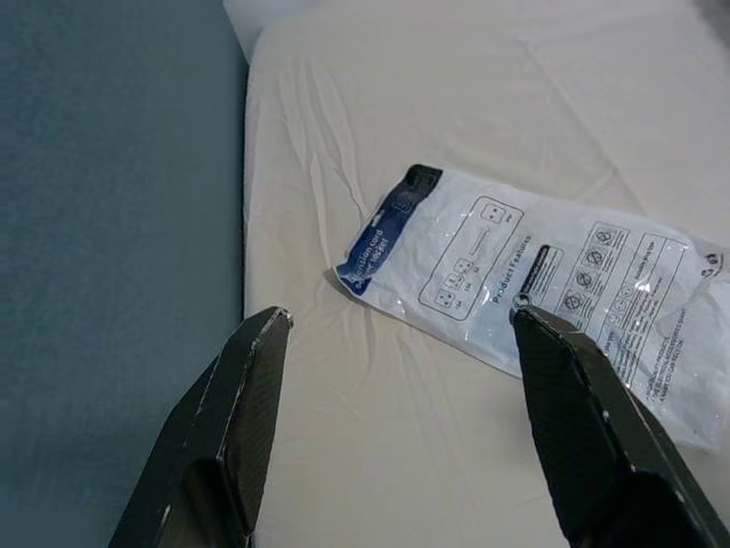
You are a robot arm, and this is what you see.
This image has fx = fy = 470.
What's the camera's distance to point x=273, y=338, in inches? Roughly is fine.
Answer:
4 in
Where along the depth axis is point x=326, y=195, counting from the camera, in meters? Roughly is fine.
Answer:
0.52 m
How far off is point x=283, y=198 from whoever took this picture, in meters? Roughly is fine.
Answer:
0.53 m
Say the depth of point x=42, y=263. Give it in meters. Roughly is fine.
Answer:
0.23 m
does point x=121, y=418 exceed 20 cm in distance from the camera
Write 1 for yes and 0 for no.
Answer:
1
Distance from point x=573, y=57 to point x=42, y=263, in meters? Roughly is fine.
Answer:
0.56 m
